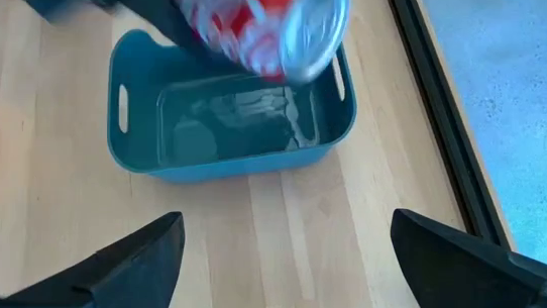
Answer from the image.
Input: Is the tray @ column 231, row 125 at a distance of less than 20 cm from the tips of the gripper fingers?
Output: nope
